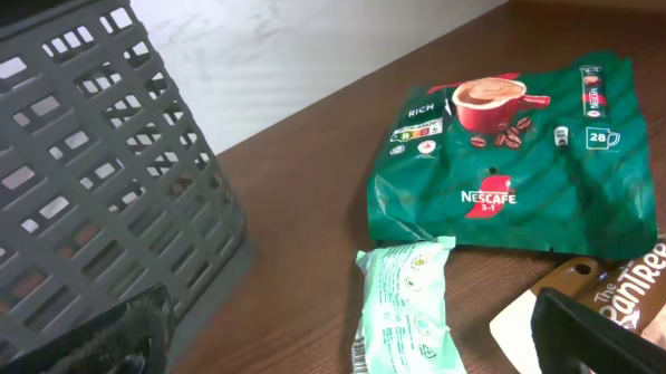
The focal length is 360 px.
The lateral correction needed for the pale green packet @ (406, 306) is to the right.
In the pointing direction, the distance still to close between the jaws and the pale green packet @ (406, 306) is ten centimetres.
